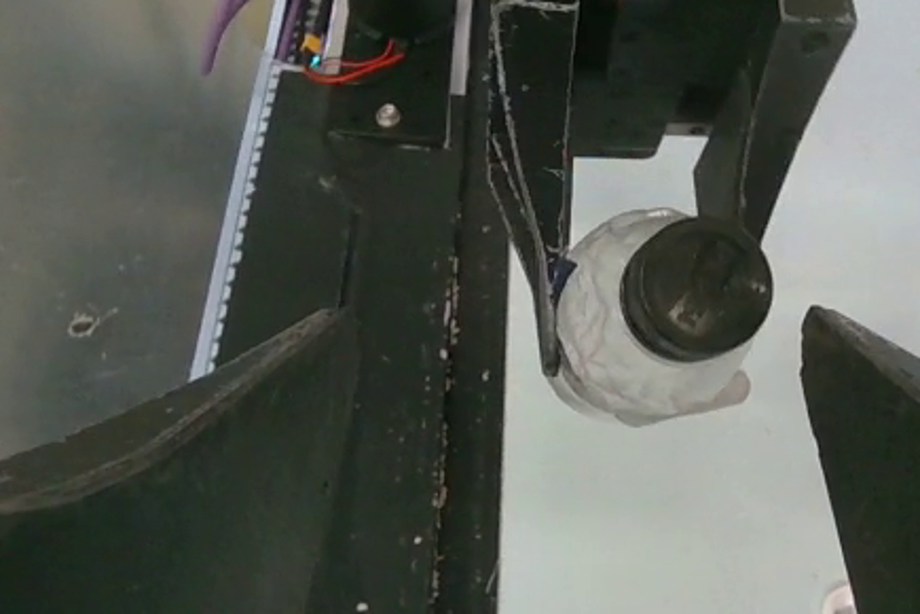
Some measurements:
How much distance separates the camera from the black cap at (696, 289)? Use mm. I'd estimate 177 millimeters.
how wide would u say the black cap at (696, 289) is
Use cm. Somewhere near 3.3 centimeters.
